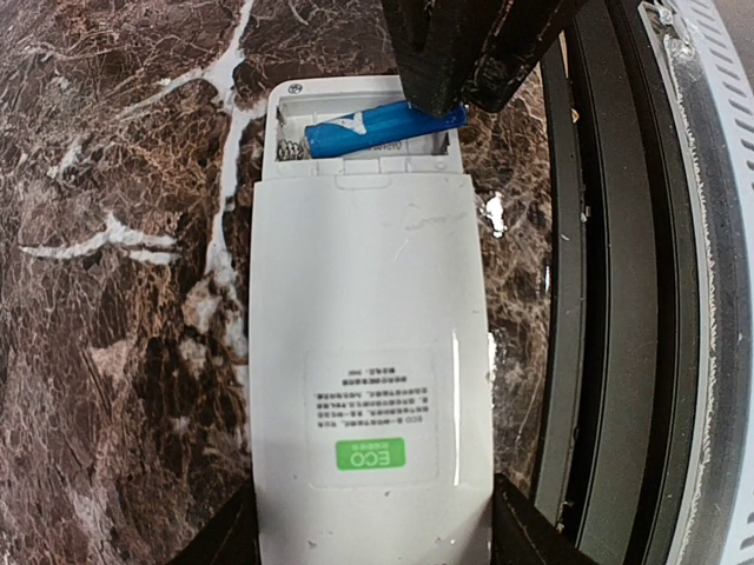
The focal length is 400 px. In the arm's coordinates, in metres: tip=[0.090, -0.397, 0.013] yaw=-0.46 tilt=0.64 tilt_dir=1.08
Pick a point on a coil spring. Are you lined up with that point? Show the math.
Coil spring: pixel (289, 150)
Where the gripper would land if lowered vertically: (376, 497)
Error right in the image ≈ -0.022 m
Error up in the image ≈ 0.091 m
Image right, in the arm's axes = (cos(yaw), sin(yaw)) = (cos(-0.46), sin(-0.46)) = (0.896, -0.444)
Image up, in the arm's axes = (-sin(yaw), cos(yaw)) = (0.444, 0.896)
Move = error right * image right + error up * image up = -0.022 * (0.896, -0.444) + 0.091 * (0.444, 0.896) = (0.021, 0.091) m
New position = tip + move = (0.090, -0.397) + (0.021, 0.091) = (0.111, -0.306) m
Distance to move = sqrt(0.021^2 + 0.091^2) = 0.093 m
Lined up (within 0.02 m)? 0.093 >= 0.02, so no
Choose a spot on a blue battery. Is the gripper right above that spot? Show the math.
Blue battery: pixel (391, 123)
Where the gripper would land if lowered vertically: (376, 497)
Error right in the image ≈ 0.006 m
Error up in the image ≈ 0.094 m
Image right, in the arm's axes = (cos(yaw), sin(yaw)) = (cos(-0.46), sin(-0.46)) = (0.896, -0.444)
Image up, in the arm's axes = (-sin(yaw), cos(yaw)) = (0.444, 0.896)
Move = error right * image right + error up * image up = 0.006 * (0.896, -0.444) + 0.094 * (0.444, 0.896) = (0.047, 0.082) m
New position = tip + move = (0.090, -0.397) + (0.047, 0.082) = (0.137, -0.315) m
Distance to move = sqrt(0.047^2 + 0.082^2) = 0.095 m
Lined up (within 0.02 m)? 0.095 >= 0.02, so no
